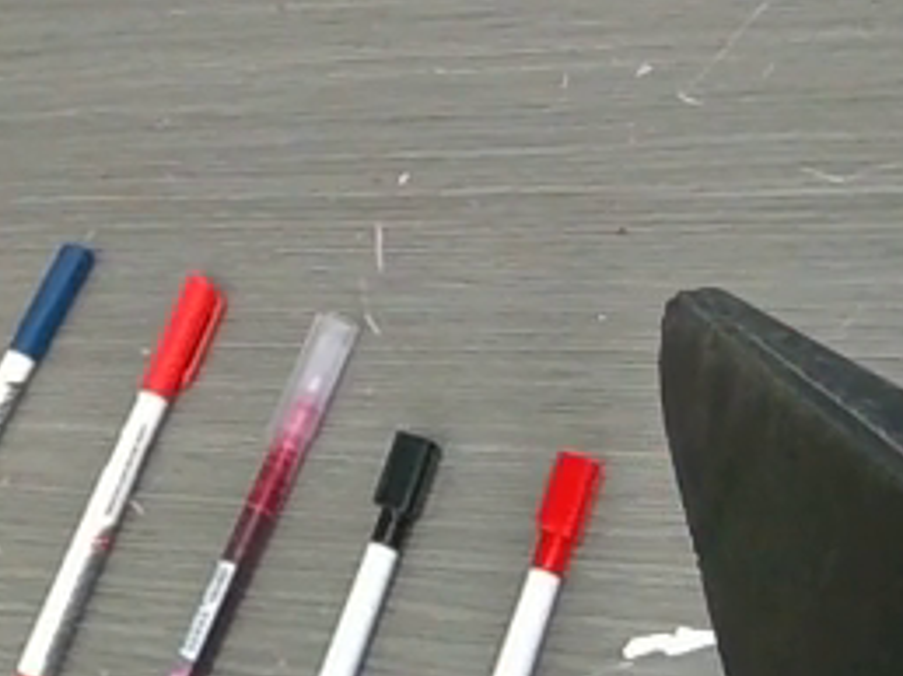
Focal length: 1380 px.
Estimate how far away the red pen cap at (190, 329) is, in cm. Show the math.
True size ~ 3.8 cm
Endpoints: (161, 394), (211, 285)
Size in the image = sqrt((211 - 161)**2 + (394 - 285)**2) = 120 px
Distance = focal length * true size / size in the image = 1380 * 3.8 / 120 = 43.7 cm
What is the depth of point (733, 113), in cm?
43.5
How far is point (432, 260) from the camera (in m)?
0.443
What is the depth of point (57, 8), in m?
0.539
